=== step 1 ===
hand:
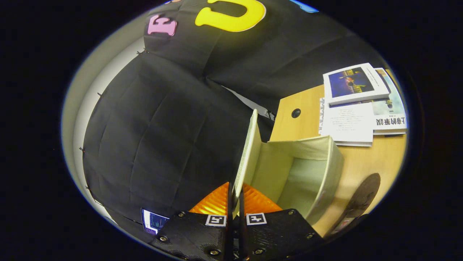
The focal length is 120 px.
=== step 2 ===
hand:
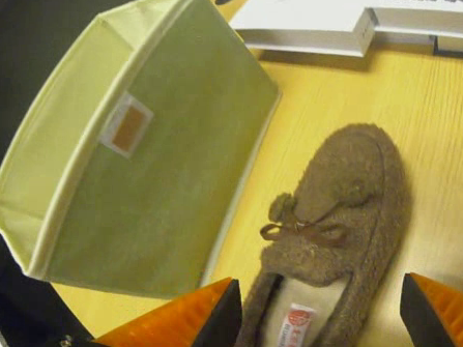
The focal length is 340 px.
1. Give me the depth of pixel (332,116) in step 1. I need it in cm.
25.6 cm.
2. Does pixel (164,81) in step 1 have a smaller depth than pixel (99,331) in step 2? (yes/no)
No.
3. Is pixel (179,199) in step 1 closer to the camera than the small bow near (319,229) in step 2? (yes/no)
No.
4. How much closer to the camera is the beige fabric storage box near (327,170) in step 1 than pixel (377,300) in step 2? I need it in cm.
6.5 cm.
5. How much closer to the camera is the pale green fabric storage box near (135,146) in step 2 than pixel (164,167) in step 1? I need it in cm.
42.8 cm.
